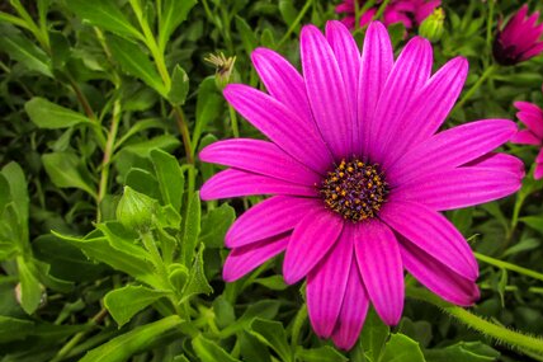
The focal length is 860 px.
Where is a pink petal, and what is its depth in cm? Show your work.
Location: (373, 73)
Endpoints: (362, 137), (381, 23)
Span in the image = √((381 − 362)² + (137 − 23)²) = 116 px
Physical span ≈ 2.4 cm
Distance = focal length × physical span ÷ span in the image = 860 × 2.4 ÷ 116 = 17.8 cm
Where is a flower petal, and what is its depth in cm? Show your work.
Location: (249, 186)
Endpoints: (202, 186), (316, 191)
Span in the image = √((316 − 202)² + (191 − 186)²) = 114 px
Physical span ≈ 2.2 cm
Distance = focal length × physical span ÷ span in the image = 860 × 2.2 ÷ 114 = 16.6 cm
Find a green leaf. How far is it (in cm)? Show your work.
Location: (130, 301)
Endpoints: (107, 309), (168, 291)
Span in the image = √((168 − 107)² + (309 − 291)²) = 64 px
Physical span ≈ 1.2 cm
Distance = focal length × physical span ÷ span in the image = 860 × 1.2 ÷ 64 = 16.1 cm
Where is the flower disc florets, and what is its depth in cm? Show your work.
Location: (354, 189)
Endpoints: (320, 189), (387, 189)
Span in the image = 387 − 320 = 67 px
Physical span ≈ 1.5 cm
Distance = focal length × physical span ÷ span in the image = 860 × 1.5 ÷ 67 = 19.3 cm
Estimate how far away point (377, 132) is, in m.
0.188
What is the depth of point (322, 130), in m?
0.185
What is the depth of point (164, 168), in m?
0.187
